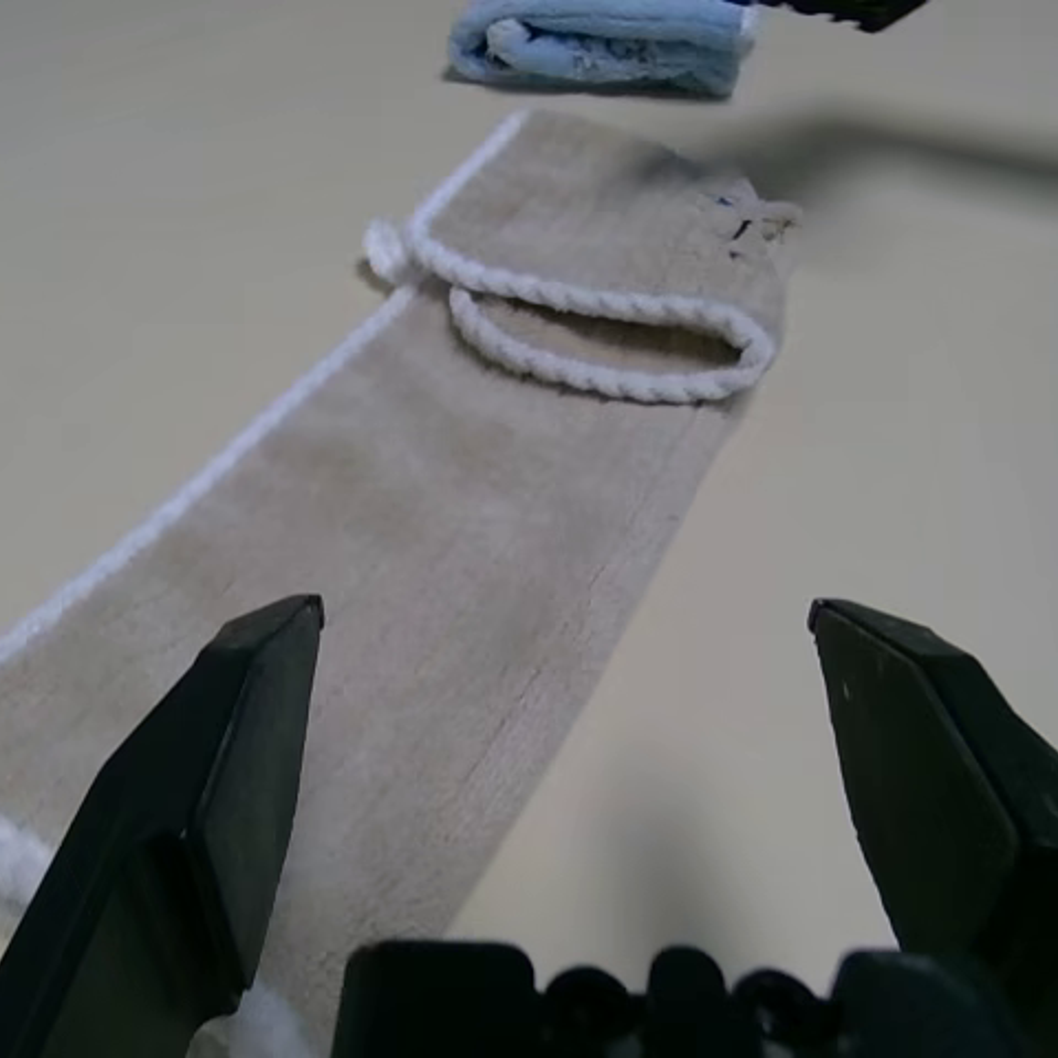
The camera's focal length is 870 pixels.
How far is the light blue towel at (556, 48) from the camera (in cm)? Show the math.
True size ≈ 14.3 cm
Opposite edges: (450, 48), (748, 48)
Size in pixels = 748 - 450 = 298 px
Depth = focal length · true size / size in pixels = 870 · 14.3 / 298 = 41.7 cm
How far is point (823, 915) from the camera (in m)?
0.162
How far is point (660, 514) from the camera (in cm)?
23.0
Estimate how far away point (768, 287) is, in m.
0.300
